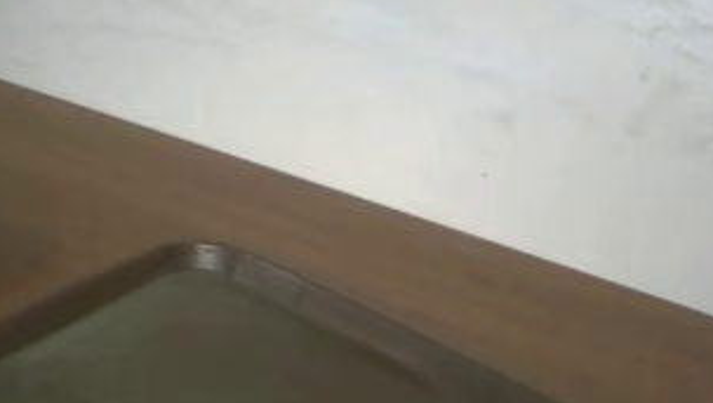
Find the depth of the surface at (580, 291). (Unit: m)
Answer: 0.598
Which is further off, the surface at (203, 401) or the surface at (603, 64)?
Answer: surface at (603, 64)
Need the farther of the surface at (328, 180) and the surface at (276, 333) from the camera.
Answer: surface at (328, 180)
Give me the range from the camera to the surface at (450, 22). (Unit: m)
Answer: 0.597
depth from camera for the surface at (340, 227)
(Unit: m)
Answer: 0.597
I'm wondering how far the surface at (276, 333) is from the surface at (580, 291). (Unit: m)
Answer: 0.262
